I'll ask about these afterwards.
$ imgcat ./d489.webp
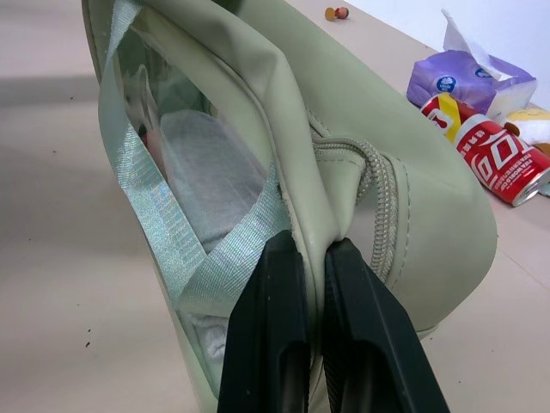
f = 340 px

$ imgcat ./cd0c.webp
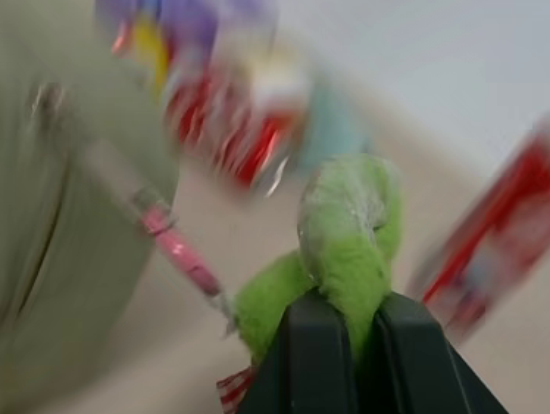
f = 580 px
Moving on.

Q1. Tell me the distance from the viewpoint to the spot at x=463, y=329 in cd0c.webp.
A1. 380 millimetres

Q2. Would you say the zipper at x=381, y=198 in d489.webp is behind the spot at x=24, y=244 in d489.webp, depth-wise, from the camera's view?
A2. No

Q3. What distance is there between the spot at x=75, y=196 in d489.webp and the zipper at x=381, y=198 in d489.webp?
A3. 244 millimetres

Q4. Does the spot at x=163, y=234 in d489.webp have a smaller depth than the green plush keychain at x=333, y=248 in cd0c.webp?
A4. No

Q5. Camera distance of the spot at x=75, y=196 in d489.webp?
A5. 257 millimetres

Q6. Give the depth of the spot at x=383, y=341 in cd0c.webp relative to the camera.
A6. 75 millimetres

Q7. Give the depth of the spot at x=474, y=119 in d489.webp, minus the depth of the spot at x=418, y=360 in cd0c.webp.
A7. 287 millimetres

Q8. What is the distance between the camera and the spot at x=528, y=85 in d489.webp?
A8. 403 millimetres

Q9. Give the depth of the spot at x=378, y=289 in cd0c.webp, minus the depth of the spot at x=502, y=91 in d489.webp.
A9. -304 millimetres

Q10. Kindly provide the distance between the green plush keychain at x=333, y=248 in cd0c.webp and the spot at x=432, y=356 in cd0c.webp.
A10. 23 millimetres

